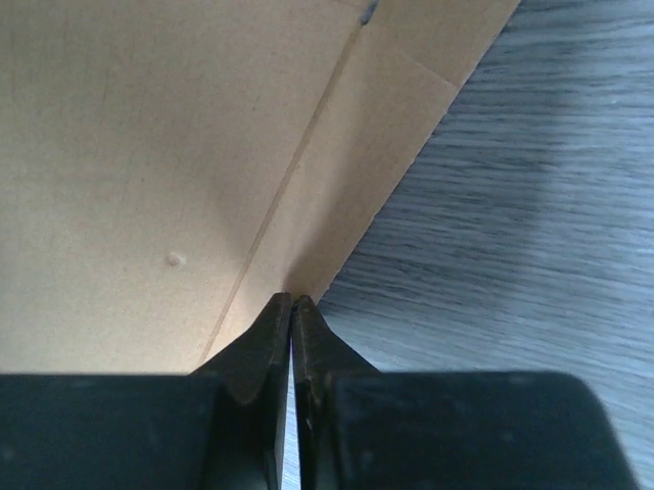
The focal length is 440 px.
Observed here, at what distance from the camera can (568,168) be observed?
0.097 metres

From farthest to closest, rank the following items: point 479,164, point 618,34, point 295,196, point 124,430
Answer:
point 295,196
point 479,164
point 618,34
point 124,430

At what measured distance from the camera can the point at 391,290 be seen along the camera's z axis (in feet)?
0.425

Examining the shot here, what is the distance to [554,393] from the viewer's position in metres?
0.034

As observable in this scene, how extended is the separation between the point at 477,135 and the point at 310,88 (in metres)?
0.043

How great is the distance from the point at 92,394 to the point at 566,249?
101 mm

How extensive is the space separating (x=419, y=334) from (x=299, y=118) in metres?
0.070

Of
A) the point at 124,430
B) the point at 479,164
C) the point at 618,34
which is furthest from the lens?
the point at 479,164

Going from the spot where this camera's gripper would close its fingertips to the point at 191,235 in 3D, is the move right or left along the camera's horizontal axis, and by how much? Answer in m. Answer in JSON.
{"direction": "left", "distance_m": 0.032}

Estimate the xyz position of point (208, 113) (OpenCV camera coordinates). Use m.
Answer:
(-0.033, -0.037, 0.123)

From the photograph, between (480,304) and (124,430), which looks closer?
(124,430)

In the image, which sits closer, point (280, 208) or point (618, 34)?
point (618, 34)

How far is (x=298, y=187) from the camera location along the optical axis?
0.418 ft

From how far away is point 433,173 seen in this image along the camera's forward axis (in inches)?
4.36

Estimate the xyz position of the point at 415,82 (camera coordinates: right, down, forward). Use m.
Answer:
(0.020, -0.038, 0.104)

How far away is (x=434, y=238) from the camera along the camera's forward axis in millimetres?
117

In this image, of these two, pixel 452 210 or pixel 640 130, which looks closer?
pixel 640 130

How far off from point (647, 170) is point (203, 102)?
105 millimetres

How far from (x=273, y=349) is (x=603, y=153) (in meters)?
0.079

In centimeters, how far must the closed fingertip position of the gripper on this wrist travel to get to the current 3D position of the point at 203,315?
3.7

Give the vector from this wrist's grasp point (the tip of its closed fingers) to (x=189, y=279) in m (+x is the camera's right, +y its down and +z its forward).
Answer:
(-0.036, -0.008, 0.005)

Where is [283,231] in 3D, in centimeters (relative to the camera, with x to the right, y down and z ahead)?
(-1.4, -0.4, 13.6)

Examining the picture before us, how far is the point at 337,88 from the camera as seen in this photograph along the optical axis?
0.111m

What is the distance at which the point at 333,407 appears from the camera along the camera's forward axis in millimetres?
34

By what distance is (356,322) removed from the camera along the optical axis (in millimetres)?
141

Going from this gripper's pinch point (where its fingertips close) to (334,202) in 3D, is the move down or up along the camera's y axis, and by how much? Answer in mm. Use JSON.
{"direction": "up", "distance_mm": 32}

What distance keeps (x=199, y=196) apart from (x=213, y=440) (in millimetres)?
111
